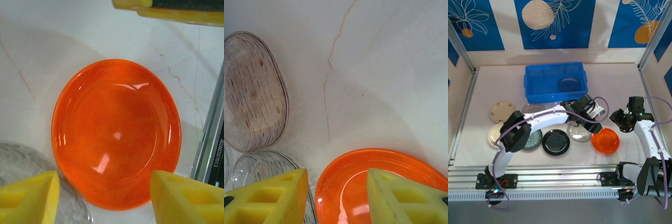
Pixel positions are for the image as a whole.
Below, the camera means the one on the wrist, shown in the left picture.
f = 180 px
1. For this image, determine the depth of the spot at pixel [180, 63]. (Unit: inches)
10.4
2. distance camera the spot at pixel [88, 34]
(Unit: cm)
19.9
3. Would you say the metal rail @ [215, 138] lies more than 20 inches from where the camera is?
no
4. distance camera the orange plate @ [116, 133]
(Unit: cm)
19.9
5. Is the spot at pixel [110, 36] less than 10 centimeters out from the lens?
no
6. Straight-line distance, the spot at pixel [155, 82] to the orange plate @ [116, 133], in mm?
76
